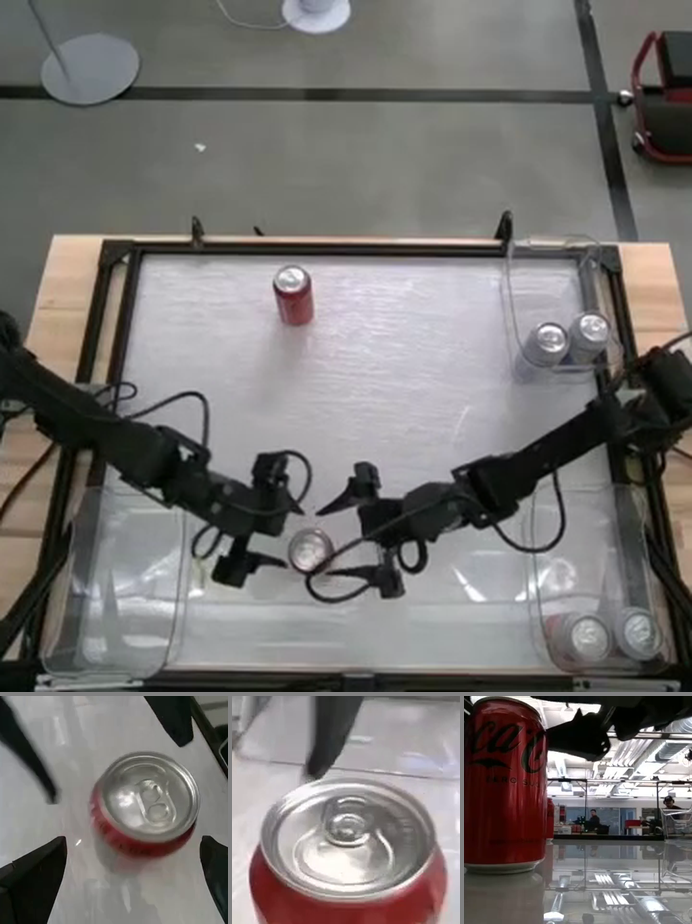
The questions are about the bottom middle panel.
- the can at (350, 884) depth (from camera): 10.1 cm
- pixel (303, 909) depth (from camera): 10.2 cm
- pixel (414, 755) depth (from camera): 34.5 cm
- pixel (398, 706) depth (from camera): 31.4 cm
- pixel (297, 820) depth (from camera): 11.6 cm
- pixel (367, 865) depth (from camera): 10.5 cm
